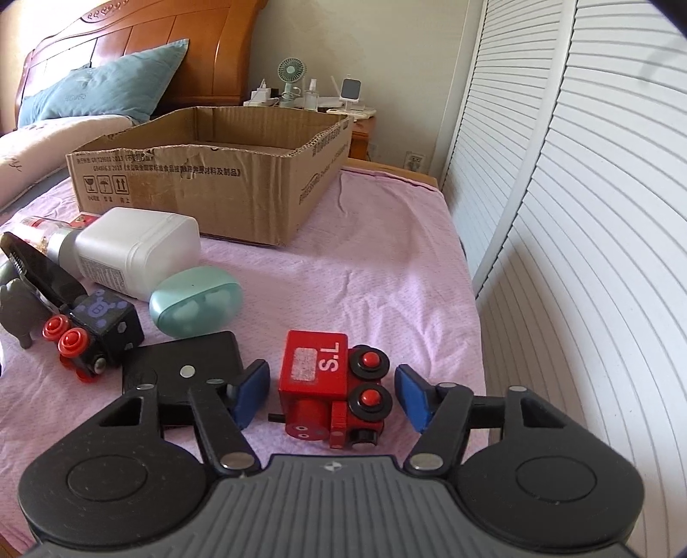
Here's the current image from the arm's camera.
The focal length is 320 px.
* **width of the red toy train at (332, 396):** 2 in
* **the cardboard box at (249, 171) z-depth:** 8 in
